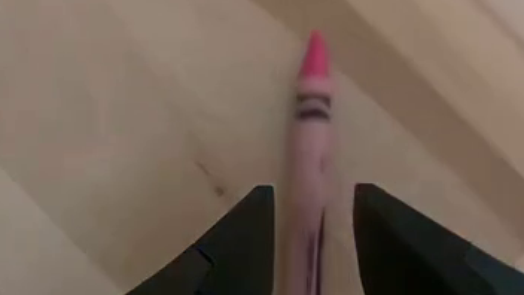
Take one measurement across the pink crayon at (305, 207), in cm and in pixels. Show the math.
Physical span ≈ 1.0 cm
Opposite edges: (285, 207), (327, 209)
Span in pixels = √((327 − 285)² + (209 − 207)²) = 42 px
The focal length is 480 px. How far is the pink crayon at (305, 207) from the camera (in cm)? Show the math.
Distance from the camera = focal length × physical span ÷ span in pixels = 480 × 1.0 ÷ 42 = 11.4 cm
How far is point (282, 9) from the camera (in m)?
0.126
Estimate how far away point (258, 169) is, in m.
0.120
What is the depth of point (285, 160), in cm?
12.1
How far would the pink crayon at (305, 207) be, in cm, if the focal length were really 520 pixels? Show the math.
Distance from the camera = focal length × physical span ÷ span in pixels = 520 × 1.0 ÷ 42 = 12.4 cm
